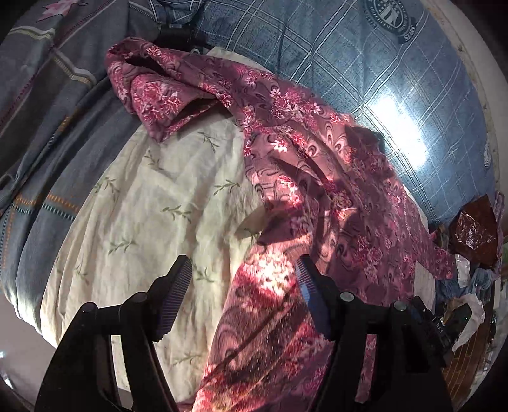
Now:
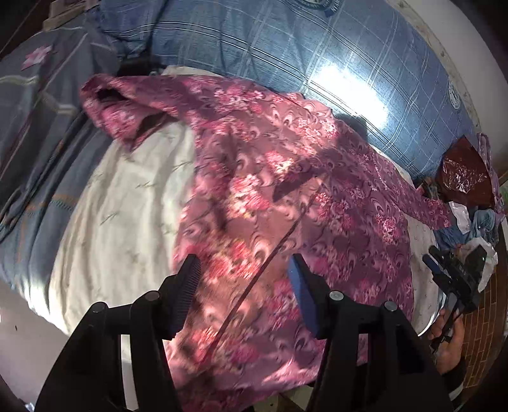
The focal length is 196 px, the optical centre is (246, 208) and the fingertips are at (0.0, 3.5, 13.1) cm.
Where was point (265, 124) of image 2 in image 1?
[320, 143]
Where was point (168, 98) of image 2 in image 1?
[217, 83]
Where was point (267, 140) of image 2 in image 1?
[326, 160]
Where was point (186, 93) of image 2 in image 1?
[237, 83]
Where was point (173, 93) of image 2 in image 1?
[222, 80]
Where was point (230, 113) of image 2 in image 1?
[286, 122]
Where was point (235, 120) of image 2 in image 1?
[291, 132]
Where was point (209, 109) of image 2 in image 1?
[264, 111]
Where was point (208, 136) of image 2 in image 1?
[261, 143]
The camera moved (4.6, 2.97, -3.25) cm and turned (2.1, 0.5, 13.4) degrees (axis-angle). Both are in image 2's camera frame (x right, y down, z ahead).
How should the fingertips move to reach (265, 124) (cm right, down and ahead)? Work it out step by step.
Match in image 1: (320, 143)
Lens distortion: too large to triangulate
Estimated depth: about 27.9 cm
Right of the camera: about 2.9 cm
Down from the camera: about -12.8 cm
Offset = (right, down, depth) - fingertips = (2.9, -12.8, 27.9) - (0.0, 3.5, 13.1) = (2.9, -16.3, 14.8) cm
Would closing now pinch that exact spot? no
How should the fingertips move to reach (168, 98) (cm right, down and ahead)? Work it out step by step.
Match in image 1: (217, 83)
Lens distortion: too large to triangulate
Estimated depth: about 22.1 cm
Right of the camera: about -10.5 cm
Down from the camera: about -15.0 cm
Offset = (right, down, depth) - fingertips = (-10.5, -15.0, 22.1) - (0.0, 3.5, 13.1) = (-10.5, -18.5, 9.0) cm
Would closing now pinch that exact spot? no
